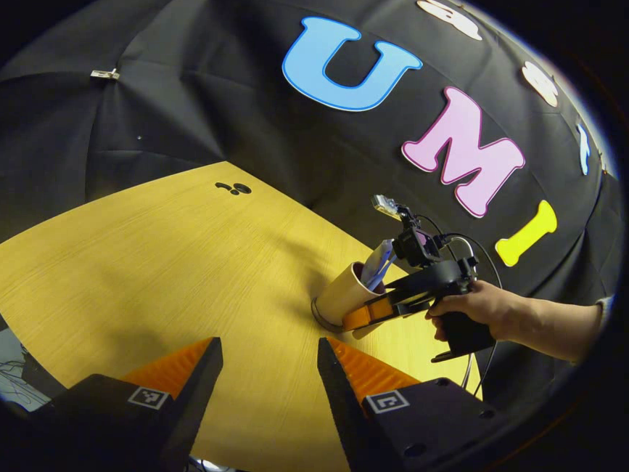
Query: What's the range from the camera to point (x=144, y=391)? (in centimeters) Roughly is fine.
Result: I'd estimate 6 cm.
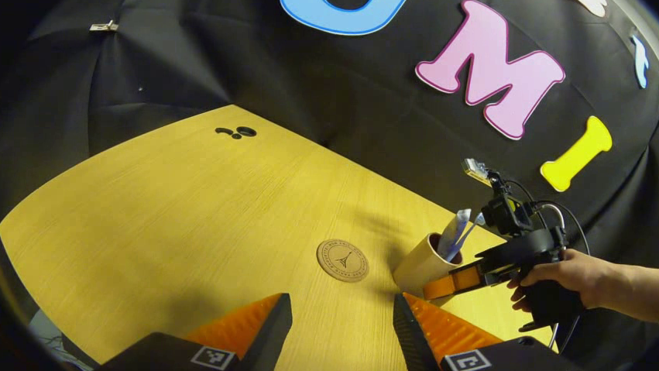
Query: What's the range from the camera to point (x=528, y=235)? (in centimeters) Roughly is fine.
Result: I'd estimate 21 cm.
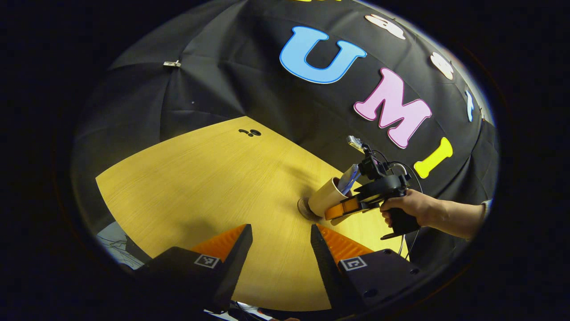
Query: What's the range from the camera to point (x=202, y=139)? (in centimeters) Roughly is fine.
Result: I'd estimate 40 cm.
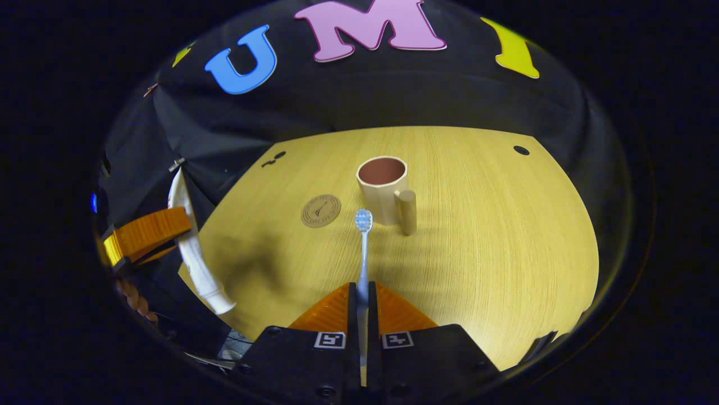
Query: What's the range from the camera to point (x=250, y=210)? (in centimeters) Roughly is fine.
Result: I'd estimate 44 cm.
